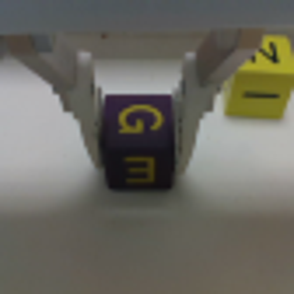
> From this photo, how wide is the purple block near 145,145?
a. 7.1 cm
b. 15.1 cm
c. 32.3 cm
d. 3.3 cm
d. 3.3 cm
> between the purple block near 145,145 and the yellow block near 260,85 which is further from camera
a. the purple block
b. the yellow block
b. the yellow block
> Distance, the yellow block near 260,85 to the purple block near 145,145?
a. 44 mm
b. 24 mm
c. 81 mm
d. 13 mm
c. 81 mm
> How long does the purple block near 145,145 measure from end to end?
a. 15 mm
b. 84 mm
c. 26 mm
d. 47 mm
d. 47 mm
